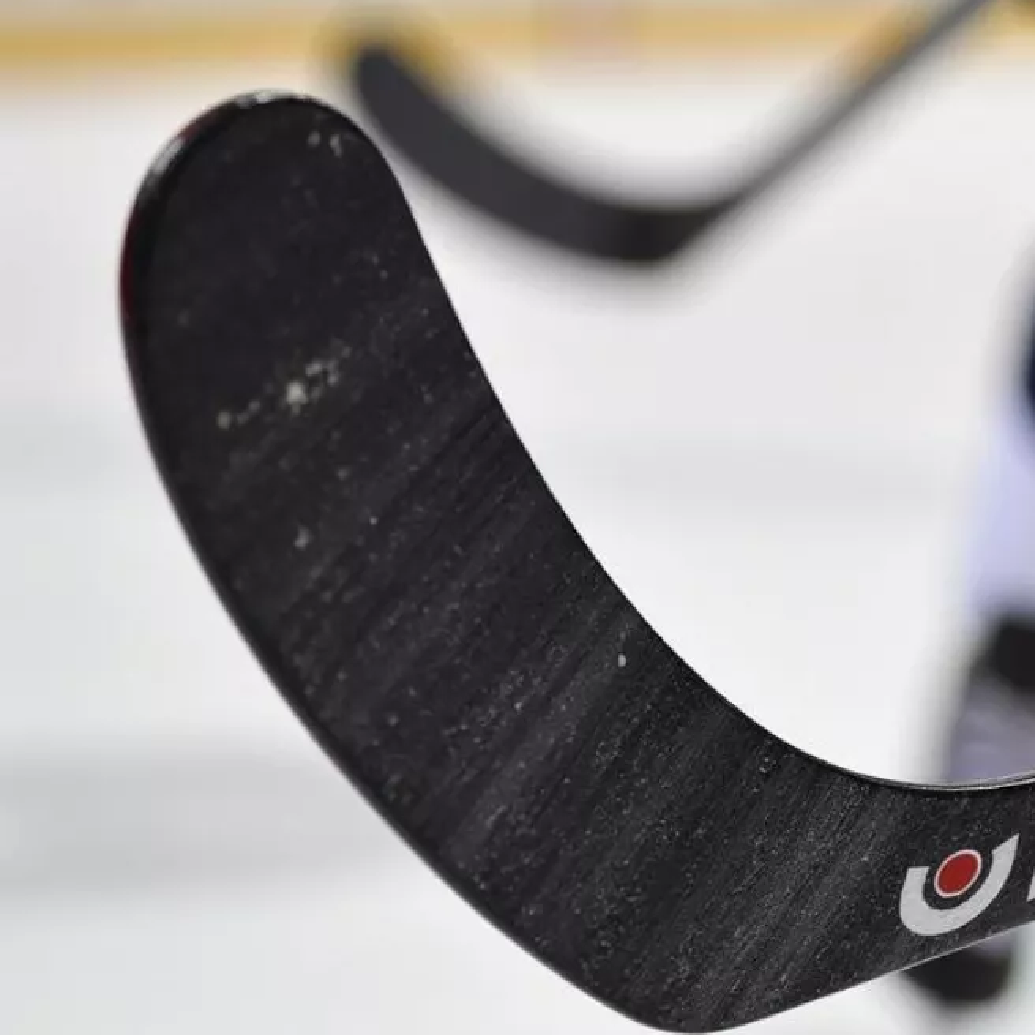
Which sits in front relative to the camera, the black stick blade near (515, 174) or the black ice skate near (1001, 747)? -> the black ice skate
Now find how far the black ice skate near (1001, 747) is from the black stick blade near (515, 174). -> approx. 2.7 ft
